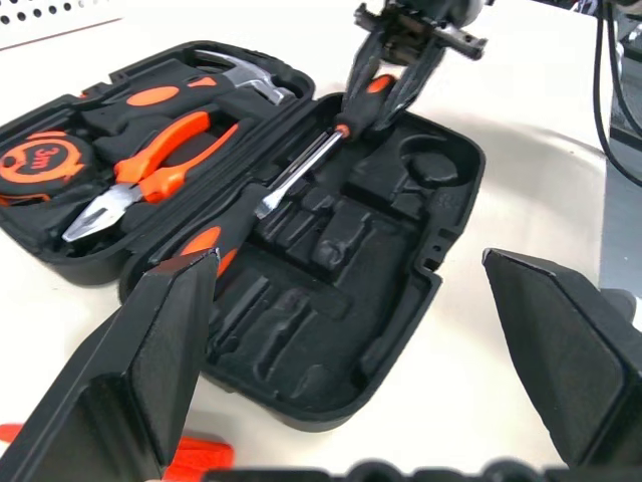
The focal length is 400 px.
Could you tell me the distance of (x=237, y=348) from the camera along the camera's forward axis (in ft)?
0.60

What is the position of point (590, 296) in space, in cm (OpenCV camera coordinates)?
(4.9, 1.0, 7.1)

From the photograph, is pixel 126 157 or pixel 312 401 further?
pixel 126 157

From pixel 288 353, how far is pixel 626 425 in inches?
5.93

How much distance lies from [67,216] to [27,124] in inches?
3.54

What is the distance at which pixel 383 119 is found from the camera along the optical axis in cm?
27.5

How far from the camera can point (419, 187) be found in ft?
0.90

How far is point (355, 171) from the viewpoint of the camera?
0.889 feet

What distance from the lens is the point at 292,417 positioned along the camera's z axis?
6.32 inches

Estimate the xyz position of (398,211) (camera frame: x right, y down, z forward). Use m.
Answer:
(0.052, -0.021, 0.265)

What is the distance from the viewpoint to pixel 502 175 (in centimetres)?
32.0

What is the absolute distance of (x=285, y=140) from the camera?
286 mm

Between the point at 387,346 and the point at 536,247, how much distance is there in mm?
154

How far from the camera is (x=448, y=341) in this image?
22.0 centimetres

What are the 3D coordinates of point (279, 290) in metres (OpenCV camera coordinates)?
(-0.022, 0.026, 0.216)

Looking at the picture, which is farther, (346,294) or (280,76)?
(280,76)

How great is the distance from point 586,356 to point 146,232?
20.5cm

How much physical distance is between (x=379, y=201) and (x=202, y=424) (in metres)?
0.17

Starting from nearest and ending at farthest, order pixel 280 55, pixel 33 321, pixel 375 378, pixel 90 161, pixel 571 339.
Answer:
pixel 571 339
pixel 375 378
pixel 33 321
pixel 90 161
pixel 280 55

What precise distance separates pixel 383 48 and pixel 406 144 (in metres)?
0.07

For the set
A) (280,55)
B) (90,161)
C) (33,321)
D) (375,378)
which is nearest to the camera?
(375,378)

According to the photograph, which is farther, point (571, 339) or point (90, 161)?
point (90, 161)

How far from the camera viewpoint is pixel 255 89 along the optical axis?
0.33 meters
